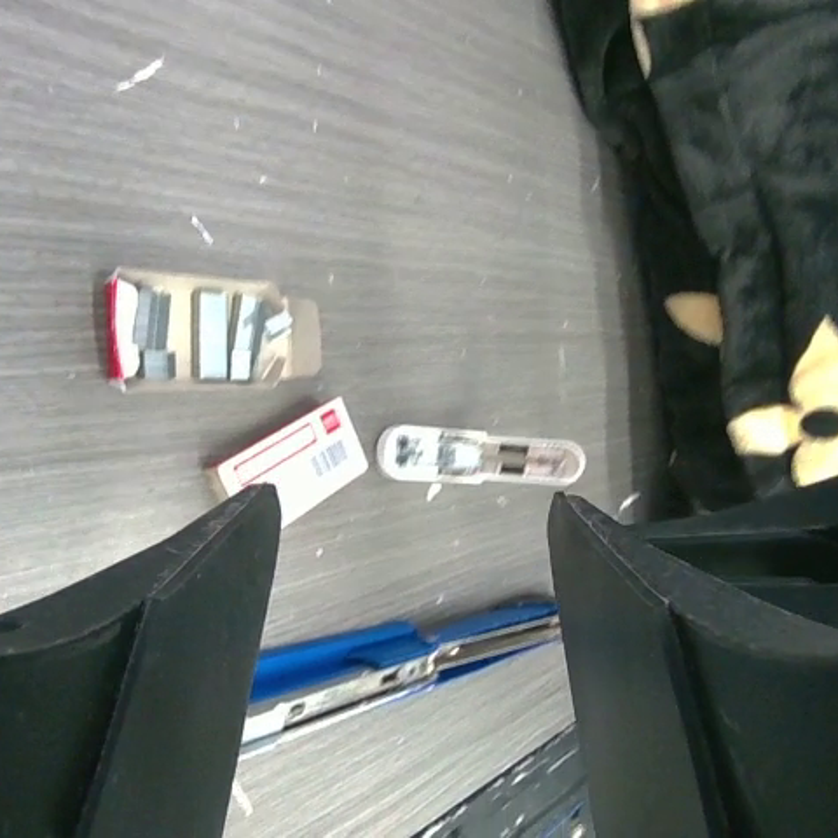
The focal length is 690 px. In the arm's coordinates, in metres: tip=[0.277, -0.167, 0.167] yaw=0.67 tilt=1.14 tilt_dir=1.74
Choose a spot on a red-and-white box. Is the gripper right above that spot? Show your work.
Red-and-white box: pixel (313, 454)
Going straight down, the gripper lands at: (114, 472)
Gap right in the picture ≈ 0.080 m
Gap up in the picture ≈ 0.007 m
Picture right, in the arm's axes = (cos(yaw), sin(yaw)) = (cos(0.67), sin(0.67)) = (0.784, 0.621)
Picture up, in the arm's axes = (-sin(yaw), cos(yaw)) = (-0.621, 0.784)
Move = gap right × picture right + gap up × picture up = 0.080 × (0.784, 0.621) + 0.007 × (-0.621, 0.784) = (0.058, 0.055) m
Target = tip + move = (0.277, -0.167) + (0.058, 0.055) = (0.335, -0.112) m
Length of the move = √(0.058² + 0.055²) = 0.080 m
Lined up (within 0.02 m)? 0.080 ≥ 0.02, so no
